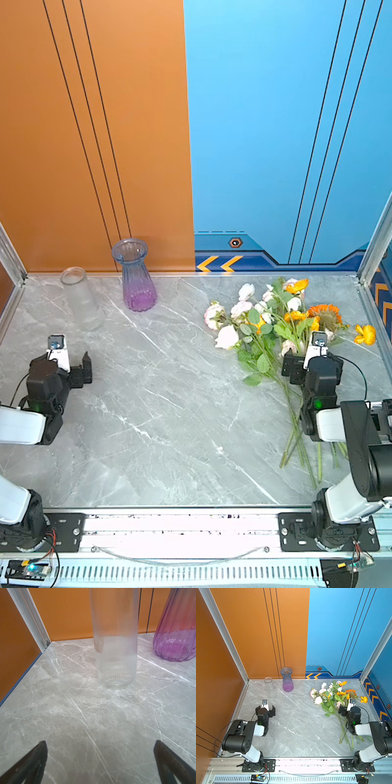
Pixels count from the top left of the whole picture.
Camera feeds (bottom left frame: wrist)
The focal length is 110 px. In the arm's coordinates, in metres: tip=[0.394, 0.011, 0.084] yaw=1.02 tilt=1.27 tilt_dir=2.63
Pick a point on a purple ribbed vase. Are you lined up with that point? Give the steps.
Purple ribbed vase: at (183, 630)
Spot straight below the gripper: (106, 767)
Offset right in the image: about 0.169 m
Offset up in the image: about 0.191 m
Image right, in the arm's axes = (cos(yaw), sin(yaw)) = (cos(1.02), sin(1.02)) = (0.523, 0.852)
Image up, in the arm's axes = (-sin(yaw), cos(yaw)) = (-0.852, 0.523)
Move = offset right * image right + offset up * image up = 0.169 * (0.523, 0.852) + 0.191 * (-0.852, 0.523) = (-0.074, 0.244) m
Goal = tip + move = (0.394, 0.011) + (-0.074, 0.244) = (0.320, 0.255) m
Length of the move = sqrt((-0.074)^2 + 0.244^2) = 0.255 m
Lined up (within 0.02 m)? 0.255 >= 0.02, so no
